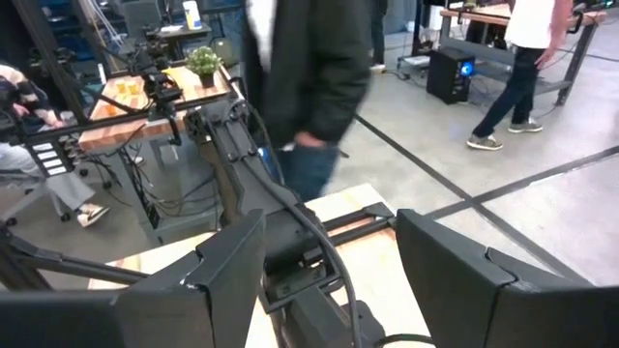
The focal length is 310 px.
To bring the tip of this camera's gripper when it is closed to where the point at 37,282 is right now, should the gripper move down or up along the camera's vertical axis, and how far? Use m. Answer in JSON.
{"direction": "down", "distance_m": 0.170}

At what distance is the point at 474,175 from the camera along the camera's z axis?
2.35m

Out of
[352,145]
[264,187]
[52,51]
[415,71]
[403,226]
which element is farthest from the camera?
[415,71]

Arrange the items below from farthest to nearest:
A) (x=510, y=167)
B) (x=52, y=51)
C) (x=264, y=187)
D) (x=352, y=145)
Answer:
(x=352, y=145) > (x=510, y=167) > (x=52, y=51) > (x=264, y=187)

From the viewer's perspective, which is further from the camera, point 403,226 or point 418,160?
point 418,160

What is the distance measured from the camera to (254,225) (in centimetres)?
9.1

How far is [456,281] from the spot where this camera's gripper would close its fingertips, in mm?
45

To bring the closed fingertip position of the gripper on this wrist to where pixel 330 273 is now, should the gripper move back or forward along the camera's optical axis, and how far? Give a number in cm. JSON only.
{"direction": "forward", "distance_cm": 16.9}

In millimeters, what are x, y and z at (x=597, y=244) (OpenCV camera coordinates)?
(1630, 400, 1752)

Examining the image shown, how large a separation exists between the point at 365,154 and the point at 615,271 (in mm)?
1686

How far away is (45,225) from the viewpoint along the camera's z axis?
7.248 feet

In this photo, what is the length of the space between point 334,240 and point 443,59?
3197mm

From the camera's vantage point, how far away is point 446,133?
2872 millimetres

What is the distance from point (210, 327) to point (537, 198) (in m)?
2.56

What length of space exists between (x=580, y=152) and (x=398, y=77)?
87.93 inches

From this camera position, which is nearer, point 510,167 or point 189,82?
point 189,82

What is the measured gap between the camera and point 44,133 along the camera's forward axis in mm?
1407

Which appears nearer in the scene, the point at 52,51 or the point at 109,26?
the point at 52,51

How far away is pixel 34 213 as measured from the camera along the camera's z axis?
2331mm

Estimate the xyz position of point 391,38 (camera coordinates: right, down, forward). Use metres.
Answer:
(1.485, -2.376, 5.532)

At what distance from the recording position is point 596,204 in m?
2.00

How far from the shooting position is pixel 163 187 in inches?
91.09

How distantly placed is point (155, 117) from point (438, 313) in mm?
1638

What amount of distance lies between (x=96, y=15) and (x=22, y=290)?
3.86 metres

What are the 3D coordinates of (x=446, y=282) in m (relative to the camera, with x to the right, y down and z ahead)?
(0.034, 0.027, 0.076)

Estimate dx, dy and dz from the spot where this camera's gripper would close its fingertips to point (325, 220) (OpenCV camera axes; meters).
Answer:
(0.038, 0.107, 0.720)

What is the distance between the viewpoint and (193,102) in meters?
1.56
